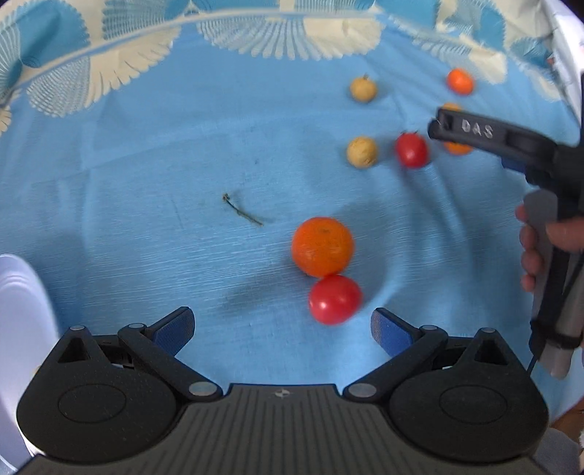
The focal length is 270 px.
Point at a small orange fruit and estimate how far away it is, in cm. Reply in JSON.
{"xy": [323, 246], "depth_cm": 14.8}
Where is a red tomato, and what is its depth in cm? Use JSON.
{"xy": [335, 297], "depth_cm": 14.3}
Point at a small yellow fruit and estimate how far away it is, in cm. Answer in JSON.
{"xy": [361, 151], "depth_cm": 18.8}
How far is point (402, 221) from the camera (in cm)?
18.1
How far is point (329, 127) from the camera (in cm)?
21.2
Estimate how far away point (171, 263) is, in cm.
16.7
